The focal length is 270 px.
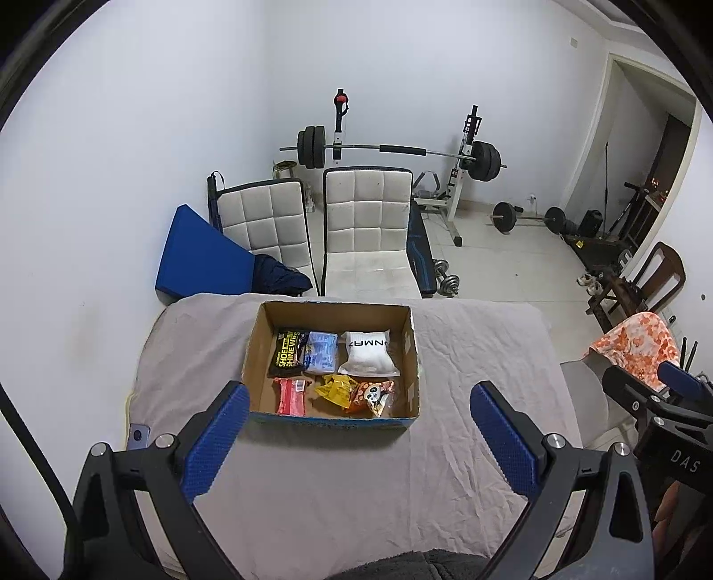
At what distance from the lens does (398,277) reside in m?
1.236

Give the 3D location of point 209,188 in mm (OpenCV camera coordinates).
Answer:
(-592, -455, 911)

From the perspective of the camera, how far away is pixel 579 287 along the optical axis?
1914 mm

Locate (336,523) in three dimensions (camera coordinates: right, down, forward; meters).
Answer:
(-0.040, 0.418, 0.394)

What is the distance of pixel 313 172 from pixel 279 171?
1.049ft

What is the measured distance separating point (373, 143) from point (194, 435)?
2.295 metres

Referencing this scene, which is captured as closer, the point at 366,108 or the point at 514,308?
the point at 514,308

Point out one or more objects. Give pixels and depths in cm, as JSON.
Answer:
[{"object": "barbell rack", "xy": [401, 150], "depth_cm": 168.2}, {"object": "open cardboard box", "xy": [412, 357], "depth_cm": 54.4}, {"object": "blue cushion", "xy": [201, 263], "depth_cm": 79.4}, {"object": "grey-clothed table", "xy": [339, 486], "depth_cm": 44.5}]

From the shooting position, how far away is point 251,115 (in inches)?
47.56

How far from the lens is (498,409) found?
0.287ft

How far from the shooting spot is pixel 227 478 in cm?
42.8

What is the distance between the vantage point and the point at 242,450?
1.552 feet

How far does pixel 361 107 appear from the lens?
1687mm

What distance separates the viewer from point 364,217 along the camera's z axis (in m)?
1.218

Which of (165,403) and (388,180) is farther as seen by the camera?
(388,180)

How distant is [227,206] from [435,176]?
5.908 feet

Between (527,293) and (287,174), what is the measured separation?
2.025 meters

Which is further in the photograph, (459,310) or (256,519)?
(459,310)
